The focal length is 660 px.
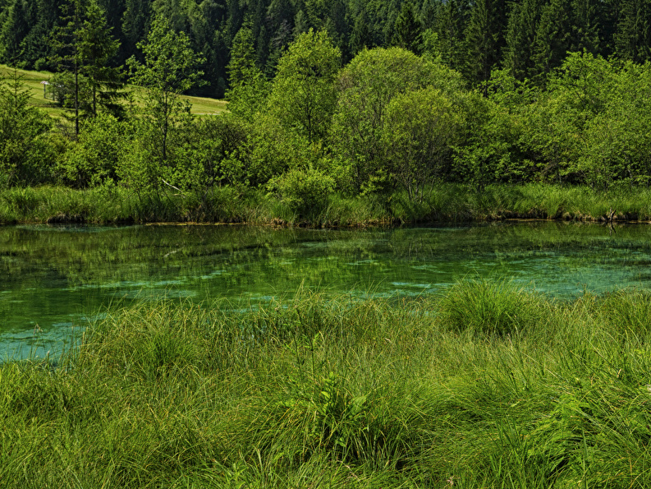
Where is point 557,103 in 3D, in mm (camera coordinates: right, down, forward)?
(14254, -8808, 38404)

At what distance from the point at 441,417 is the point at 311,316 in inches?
154

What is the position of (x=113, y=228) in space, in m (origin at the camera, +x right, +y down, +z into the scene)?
(-7.70, -0.69, 28.92)

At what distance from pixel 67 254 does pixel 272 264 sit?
612cm

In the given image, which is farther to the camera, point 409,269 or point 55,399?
point 409,269

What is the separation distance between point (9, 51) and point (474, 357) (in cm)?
9437

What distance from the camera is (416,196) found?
31.2 meters

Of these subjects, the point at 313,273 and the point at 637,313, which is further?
the point at 313,273

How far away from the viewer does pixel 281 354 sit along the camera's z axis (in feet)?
21.9

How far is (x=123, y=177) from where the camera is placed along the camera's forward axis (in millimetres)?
31797

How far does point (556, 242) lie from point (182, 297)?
1364 centimetres

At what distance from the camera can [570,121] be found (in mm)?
37250

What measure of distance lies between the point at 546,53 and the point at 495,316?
49766mm

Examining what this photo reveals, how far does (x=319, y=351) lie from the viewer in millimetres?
6126

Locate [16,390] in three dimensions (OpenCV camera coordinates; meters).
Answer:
(-2.38, 1.19, 6.32)

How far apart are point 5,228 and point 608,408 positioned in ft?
91.9

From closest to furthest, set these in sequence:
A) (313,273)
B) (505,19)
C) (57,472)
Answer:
(57,472), (313,273), (505,19)

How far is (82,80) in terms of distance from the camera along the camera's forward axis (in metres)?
45.4

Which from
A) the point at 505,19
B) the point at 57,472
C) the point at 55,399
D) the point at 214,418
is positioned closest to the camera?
the point at 57,472

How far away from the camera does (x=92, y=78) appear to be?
45195 millimetres

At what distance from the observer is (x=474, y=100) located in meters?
37.8

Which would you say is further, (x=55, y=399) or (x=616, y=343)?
(x=55, y=399)

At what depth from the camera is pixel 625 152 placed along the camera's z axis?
108ft
